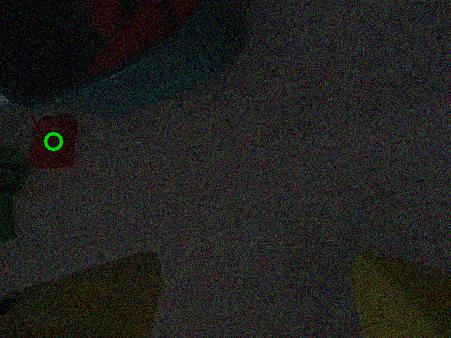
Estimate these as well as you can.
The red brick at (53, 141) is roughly 3.4 cm across.
